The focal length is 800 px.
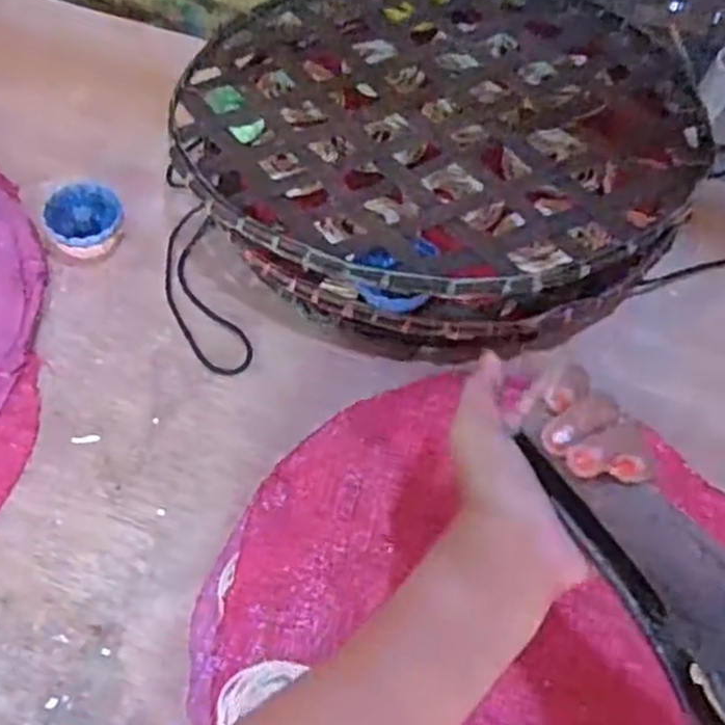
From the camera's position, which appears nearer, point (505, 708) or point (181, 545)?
point (505, 708)

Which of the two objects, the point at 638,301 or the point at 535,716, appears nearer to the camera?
the point at 535,716

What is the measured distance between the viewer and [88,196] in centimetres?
63.0

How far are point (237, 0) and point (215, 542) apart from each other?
0.64 meters

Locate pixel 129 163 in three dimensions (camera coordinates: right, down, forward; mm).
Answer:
(-212, -179, 709)

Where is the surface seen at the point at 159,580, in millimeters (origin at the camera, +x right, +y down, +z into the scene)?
(-131, 140, 499)

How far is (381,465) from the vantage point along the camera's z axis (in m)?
0.54

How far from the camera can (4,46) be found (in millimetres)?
807

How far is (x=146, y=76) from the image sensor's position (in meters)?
0.80

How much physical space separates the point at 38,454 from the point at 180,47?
50.7 cm

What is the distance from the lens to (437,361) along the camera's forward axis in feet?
1.91

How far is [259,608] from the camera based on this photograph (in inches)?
19.04

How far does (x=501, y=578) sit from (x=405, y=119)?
42.0cm

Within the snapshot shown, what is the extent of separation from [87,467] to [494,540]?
29.2 cm

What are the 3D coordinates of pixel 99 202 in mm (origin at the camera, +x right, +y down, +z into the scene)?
(-214, -129, 633)

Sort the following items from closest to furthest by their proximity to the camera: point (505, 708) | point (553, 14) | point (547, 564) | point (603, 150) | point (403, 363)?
point (547, 564) → point (505, 708) → point (403, 363) → point (603, 150) → point (553, 14)

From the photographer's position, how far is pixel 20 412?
1.799ft

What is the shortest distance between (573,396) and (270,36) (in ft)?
1.55

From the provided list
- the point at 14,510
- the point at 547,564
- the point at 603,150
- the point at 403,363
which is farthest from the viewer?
the point at 603,150

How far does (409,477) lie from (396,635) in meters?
0.19

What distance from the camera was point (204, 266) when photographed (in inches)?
25.21

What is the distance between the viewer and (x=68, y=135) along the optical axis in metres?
0.72

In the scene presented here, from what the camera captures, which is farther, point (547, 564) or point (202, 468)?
point (202, 468)
